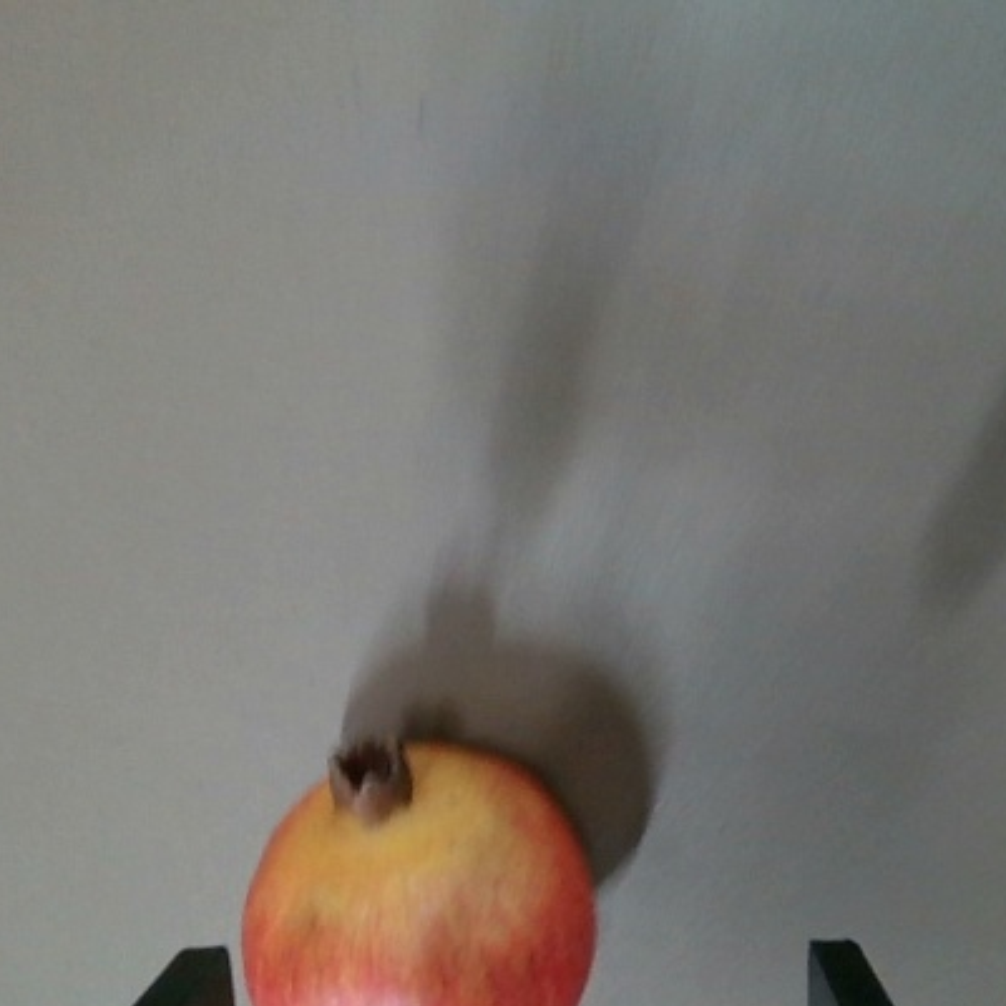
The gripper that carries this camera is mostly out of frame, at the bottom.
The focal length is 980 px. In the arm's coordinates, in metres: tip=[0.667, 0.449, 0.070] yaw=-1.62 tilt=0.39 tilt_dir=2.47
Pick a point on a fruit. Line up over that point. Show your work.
Fruit: pixel (421, 934)
Where the gripper would land: (600, 756)
Error right in the picture ≈ -0.022 m
Error up in the picture ≈ -0.005 m
Picture right, in the arm's axes = (cos(yaw), sin(yaw)) = (cos(-1.62), sin(-1.62)) = (-0.049, -0.999)
Picture up, in the arm's axes = (-sin(yaw), cos(yaw)) = (0.999, -0.049)
Move = error right × picture right + error up × picture up = -0.022 × (-0.049, -0.999) + (-0.005) × (0.999, -0.049) = (-0.004, 0.022) m
New position = tip + move = (0.667, 0.449) + (-0.004, 0.022) = (0.663, 0.471) m
Length of the move = √((-0.004)² + 0.022²) = 0.022 m
Already lined up (within 0.02 m)? 0.022 ≥ 0.02, so no
